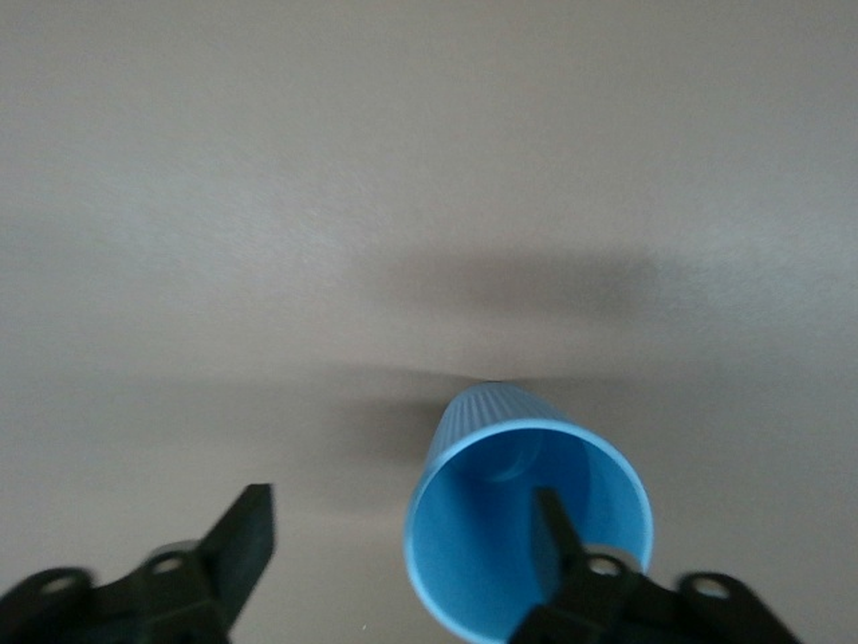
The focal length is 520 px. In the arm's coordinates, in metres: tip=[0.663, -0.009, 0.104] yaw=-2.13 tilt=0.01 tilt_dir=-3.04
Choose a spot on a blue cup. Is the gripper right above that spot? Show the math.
Blue cup: at (502, 446)
Where the gripper would land: (400, 524)
Error right in the image ≈ 0.047 m
Error up in the image ≈ -0.009 m (measured parallel to the ground, though from here the point appears above the landing spot)
Image right, in the arm's axes = (cos(yaw), sin(yaw)) = (cos(-2.13), sin(-2.13)) = (-0.531, -0.848)
Image up, in the arm's axes = (-sin(yaw), cos(yaw)) = (0.848, -0.531)
Move = error right · image right + error up · image up = 0.047 · (-0.531, -0.848) + (-0.009) · (0.848, -0.531) = (-0.033, -0.035) m
Target = tip + move = (0.663, -0.009) + (-0.033, -0.035) = (0.630, -0.044) m
Distance to move = √((-0.033)² + (-0.035)²) = 0.048 m
Lined up (within 0.02 m)? 0.048 ≥ 0.02, so no
